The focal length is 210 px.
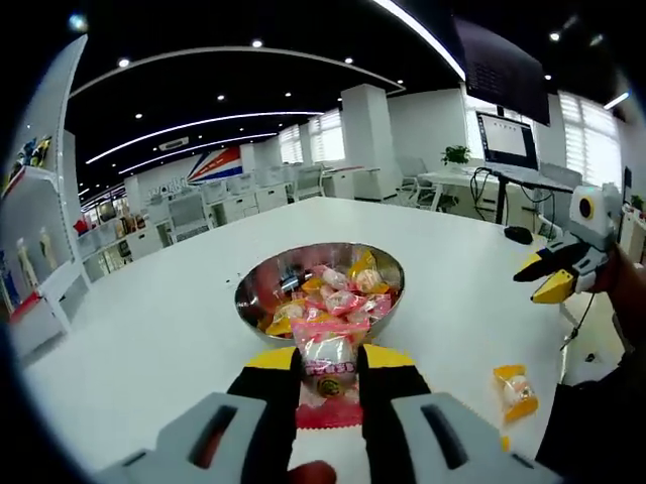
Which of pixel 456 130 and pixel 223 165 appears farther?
pixel 223 165

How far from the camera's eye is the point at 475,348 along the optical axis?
19.9 centimetres

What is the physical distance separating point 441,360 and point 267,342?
0.645ft

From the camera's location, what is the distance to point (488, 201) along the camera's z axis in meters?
2.96

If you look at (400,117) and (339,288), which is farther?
(400,117)

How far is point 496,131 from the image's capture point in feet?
1.88

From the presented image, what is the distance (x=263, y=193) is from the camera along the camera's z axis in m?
2.36

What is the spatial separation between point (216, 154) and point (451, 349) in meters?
7.34

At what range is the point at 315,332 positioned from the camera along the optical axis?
11.7cm

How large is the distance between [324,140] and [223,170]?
330.3cm

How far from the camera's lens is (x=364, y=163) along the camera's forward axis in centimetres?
406.6

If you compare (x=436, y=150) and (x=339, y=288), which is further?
(x=436, y=150)

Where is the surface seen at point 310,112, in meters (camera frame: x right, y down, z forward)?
(-0.537, -3.709, 5.064)

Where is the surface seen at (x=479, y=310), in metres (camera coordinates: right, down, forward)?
(0.231, 0.098, 0.257)

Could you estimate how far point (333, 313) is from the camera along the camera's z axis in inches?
8.73

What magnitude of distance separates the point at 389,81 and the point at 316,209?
4.19m

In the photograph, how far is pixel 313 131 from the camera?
5721mm

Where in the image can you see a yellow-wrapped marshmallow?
(515,388)

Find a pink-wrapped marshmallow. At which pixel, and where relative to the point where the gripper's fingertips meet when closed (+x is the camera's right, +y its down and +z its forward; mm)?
[329,375], offset (2, 16, -29)

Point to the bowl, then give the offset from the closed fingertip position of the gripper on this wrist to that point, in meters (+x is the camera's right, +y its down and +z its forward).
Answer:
(264,285), offset (-0.089, 0.006, 0.164)
